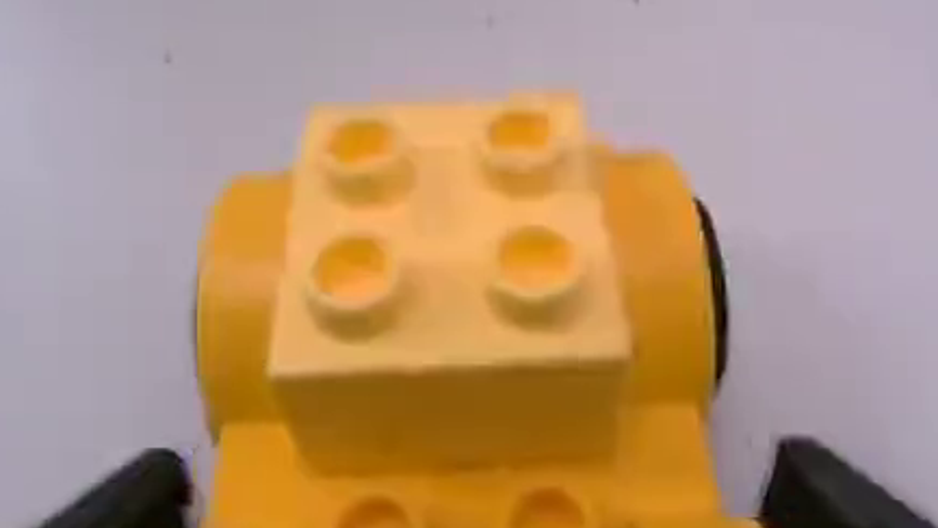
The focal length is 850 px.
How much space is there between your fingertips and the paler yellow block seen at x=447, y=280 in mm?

31

